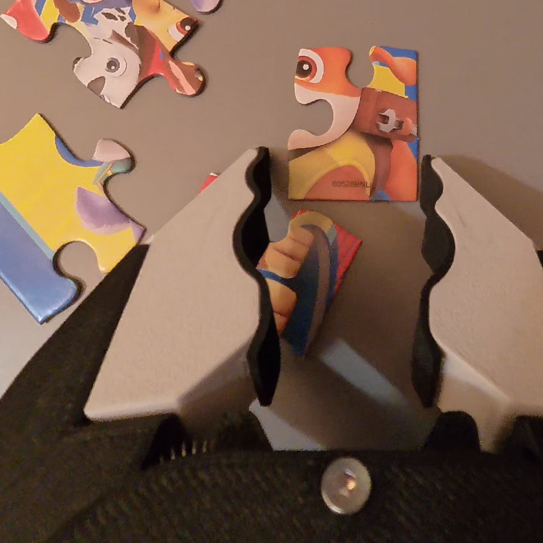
The estimated depth of the spot at (50,340) from the camera is 8.5 cm.
The estimated depth of the spot at (178,468) from the camera is 6.0 cm.
The estimated depth of the spot at (74,156) from the camera is 16.0 cm.
The estimated depth of the spot at (336,213) from the camera is 14.8 cm.
